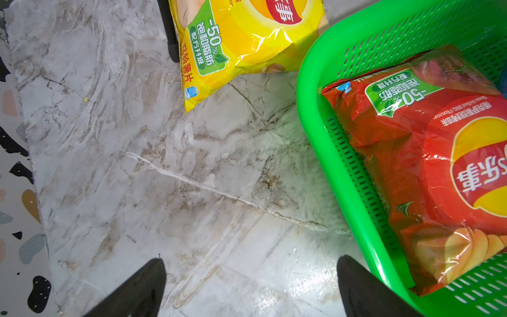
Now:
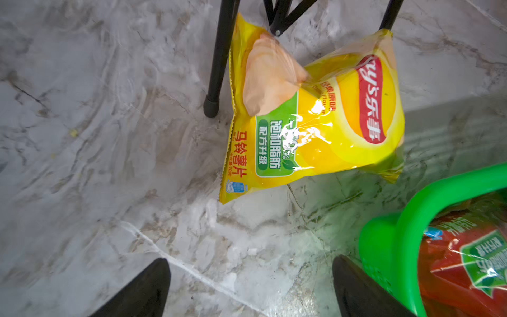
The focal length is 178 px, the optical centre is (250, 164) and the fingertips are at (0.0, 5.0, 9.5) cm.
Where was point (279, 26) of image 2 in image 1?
out of view
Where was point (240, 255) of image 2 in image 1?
[215, 159]
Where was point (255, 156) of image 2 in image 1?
[194, 59]
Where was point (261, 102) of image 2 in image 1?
[187, 13]
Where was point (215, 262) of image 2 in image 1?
[197, 168]
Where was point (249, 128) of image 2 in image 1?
[186, 38]
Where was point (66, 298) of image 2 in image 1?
[100, 209]
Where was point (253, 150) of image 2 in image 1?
[192, 55]
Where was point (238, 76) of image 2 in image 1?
[173, 5]
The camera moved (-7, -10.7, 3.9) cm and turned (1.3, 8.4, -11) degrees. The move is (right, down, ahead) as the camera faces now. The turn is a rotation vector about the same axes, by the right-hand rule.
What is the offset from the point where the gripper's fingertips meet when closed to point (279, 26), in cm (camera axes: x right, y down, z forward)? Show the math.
Same point in image 1: out of view, so can't triangulate
Estimated depth ≈ 21.4 cm
Right of the camera ≈ 3.5 cm
Down from the camera ≈ -15.6 cm
From the fingertips = (right, down, depth) − fingertips = (3.5, -15.6, 21.4) − (0.0, 5.0, 9.5) = (3.5, -20.6, 11.9) cm
Is that point where the fingertips would close? no
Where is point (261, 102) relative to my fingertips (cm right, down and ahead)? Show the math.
Same point in image 1: (187, 13)
Lens distortion: small, but non-square pixels can throw off triangulation
Estimated depth ≈ 13.6 cm
Right of the camera ≈ 0.9 cm
Down from the camera ≈ -4.5 cm
From the fingertips = (right, down, depth) − fingertips = (0.9, -4.5, 13.6) − (0.0, 5.0, 9.5) = (0.9, -9.5, 4.1) cm
Is that point where the fingertips would close? no
